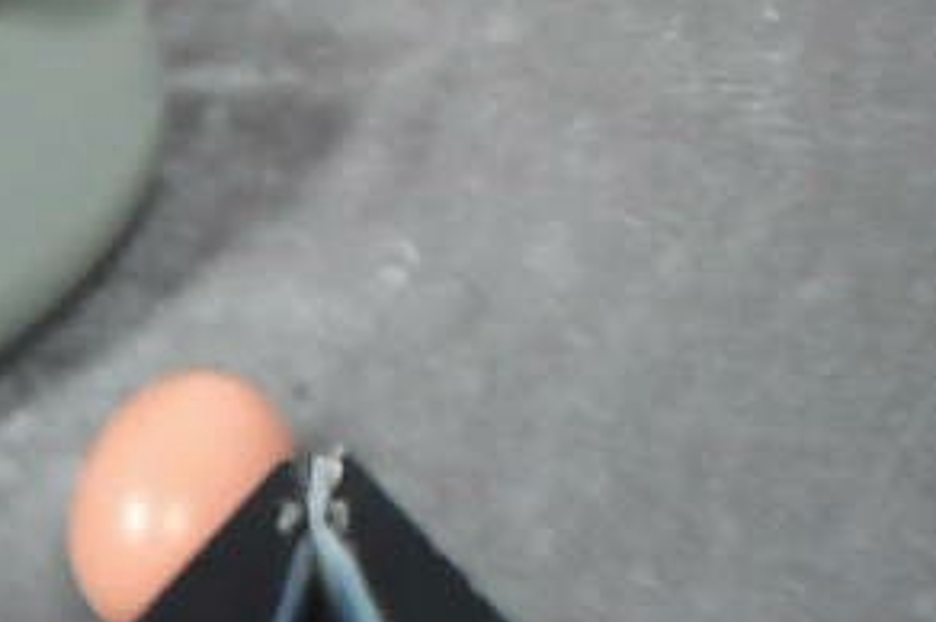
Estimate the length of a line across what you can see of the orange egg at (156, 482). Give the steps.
Physical size ~ 5.0 cm
Edges: (75, 568), (250, 385)
Size in the image = sqrt((250 - 75)**2 + (568 - 385)**2) = 253 px
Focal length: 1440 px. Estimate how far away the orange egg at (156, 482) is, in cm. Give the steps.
Depth = focal length * physical size / size in the image = 1440 * 5.0 / 253 = 28.5 cm
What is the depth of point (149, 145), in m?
0.403
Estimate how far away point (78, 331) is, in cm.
39.1
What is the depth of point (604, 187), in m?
0.393
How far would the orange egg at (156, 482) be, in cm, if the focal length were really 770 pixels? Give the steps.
Depth = focal length * physical size / size in the image = 770 * 5.0 / 253 = 15.2 cm
